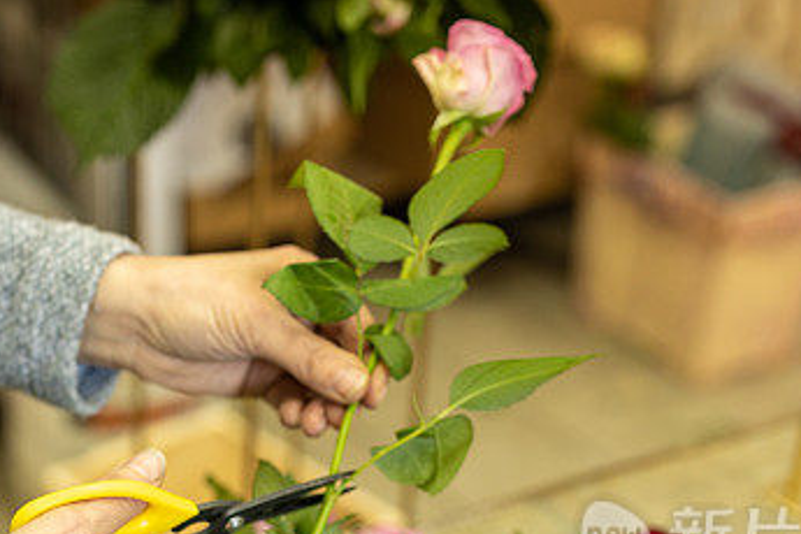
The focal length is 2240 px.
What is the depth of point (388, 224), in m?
1.083
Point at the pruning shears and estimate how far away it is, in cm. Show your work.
Pixel: (172, 521)
Endpoints: (15, 528), (351, 488)
Size in the image = √((351 - 15)² + (528 - 488)²) = 338 px
Real size ≈ 16.5 cm
Distance = focal length × real size / size in the image = 2240 × 16.5 / 338 = 109.3 cm
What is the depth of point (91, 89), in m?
1.462
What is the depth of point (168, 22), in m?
1.458
